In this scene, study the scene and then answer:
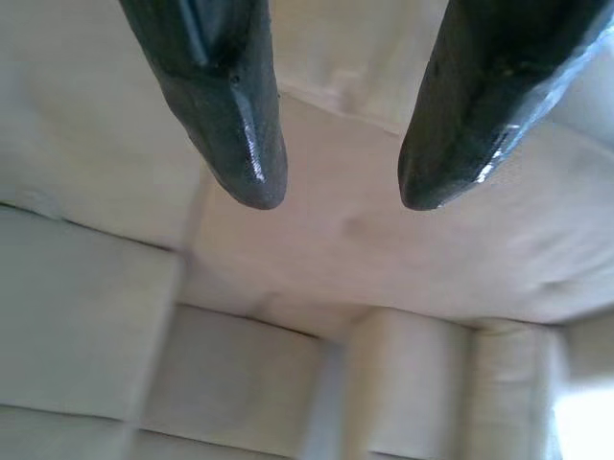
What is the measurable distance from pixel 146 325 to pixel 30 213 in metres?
0.384

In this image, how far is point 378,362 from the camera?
0.935 meters

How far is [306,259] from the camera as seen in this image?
879mm

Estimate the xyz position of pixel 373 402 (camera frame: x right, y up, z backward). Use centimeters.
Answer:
(15.3, -40.4, -88.3)

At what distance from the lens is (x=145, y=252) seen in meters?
0.965

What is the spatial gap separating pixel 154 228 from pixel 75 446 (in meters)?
0.484

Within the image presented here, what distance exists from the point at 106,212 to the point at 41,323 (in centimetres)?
28.6

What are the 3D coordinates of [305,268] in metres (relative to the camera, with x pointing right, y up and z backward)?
(-0.003, -0.101, -0.902)

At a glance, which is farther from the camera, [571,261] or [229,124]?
[571,261]

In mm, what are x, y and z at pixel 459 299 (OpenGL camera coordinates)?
(366, -178, -929)

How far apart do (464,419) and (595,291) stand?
420 mm

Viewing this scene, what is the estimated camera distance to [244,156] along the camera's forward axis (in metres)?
0.072

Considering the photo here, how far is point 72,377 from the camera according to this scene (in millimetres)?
836

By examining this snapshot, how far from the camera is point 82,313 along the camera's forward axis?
2.835 feet

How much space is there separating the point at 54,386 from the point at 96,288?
21.7 cm

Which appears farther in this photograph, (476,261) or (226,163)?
(476,261)

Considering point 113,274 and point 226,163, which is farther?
point 113,274

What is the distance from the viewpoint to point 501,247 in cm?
83.3

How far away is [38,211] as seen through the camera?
34.50 inches

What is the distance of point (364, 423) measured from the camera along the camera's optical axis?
86.1cm

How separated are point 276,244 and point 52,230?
1.798ft
